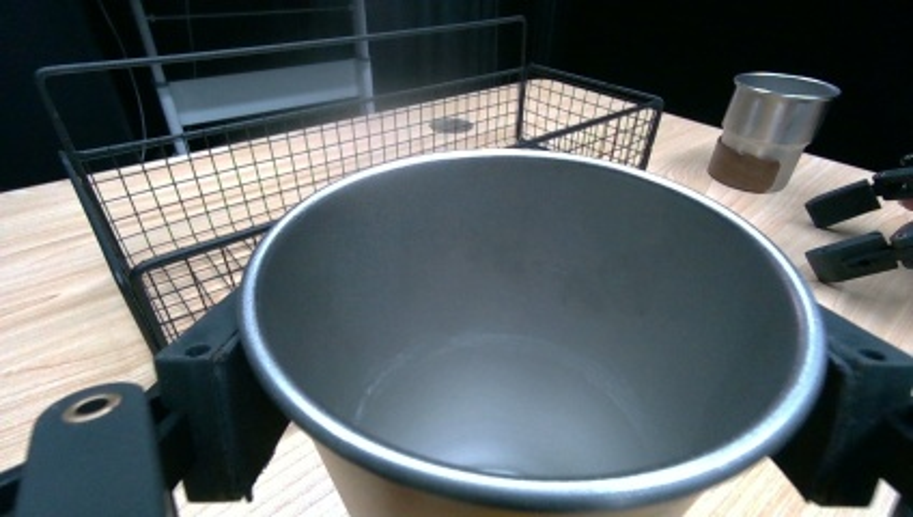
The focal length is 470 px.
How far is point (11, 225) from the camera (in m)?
0.332
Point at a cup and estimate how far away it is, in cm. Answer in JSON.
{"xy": [778, 104], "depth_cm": 36.4}
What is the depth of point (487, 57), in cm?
256.5
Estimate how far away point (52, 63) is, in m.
1.235
